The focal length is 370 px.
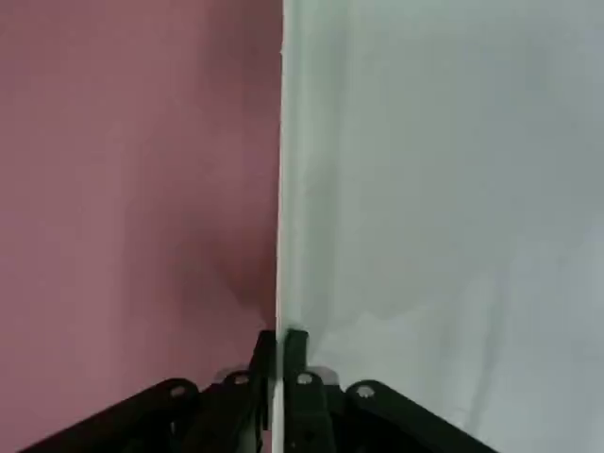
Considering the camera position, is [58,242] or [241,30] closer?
[241,30]

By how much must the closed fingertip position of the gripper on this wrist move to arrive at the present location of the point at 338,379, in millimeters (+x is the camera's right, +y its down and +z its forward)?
(24, 15, 6)

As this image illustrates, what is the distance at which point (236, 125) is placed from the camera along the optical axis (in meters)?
0.142

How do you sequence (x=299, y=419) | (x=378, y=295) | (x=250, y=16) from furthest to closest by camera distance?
1. (x=378, y=295)
2. (x=250, y=16)
3. (x=299, y=419)

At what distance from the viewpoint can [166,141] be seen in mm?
145

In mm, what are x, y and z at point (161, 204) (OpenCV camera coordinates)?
(-59, -11, 152)

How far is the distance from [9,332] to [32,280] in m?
0.031

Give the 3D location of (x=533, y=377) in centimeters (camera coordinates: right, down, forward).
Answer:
(10.0, 6.4, 15.7)

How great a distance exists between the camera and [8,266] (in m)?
0.163

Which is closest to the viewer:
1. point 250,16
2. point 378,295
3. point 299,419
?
point 299,419

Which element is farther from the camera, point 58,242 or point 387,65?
point 58,242

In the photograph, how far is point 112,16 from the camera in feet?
0.445

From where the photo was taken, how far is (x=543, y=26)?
13.0cm

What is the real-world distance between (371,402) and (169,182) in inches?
4.37

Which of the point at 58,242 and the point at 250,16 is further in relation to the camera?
the point at 58,242

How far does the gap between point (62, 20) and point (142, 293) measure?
112mm

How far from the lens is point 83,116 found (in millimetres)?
145

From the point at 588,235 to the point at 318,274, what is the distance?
0.108 metres

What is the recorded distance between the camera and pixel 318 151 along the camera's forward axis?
143 millimetres

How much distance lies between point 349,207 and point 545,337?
0.101 metres

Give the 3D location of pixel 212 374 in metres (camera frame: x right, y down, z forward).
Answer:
(-0.042, 0.066, 0.169)

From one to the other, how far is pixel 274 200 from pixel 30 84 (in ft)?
0.349

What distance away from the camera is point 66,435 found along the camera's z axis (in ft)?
0.279

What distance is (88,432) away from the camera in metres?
0.086

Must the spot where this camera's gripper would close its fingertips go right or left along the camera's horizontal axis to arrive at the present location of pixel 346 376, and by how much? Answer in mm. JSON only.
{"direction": "right", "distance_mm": 27}

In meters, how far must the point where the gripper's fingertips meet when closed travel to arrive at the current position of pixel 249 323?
0.019

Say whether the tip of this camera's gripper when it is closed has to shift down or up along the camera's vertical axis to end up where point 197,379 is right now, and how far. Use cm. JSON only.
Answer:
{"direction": "down", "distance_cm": 1.8}
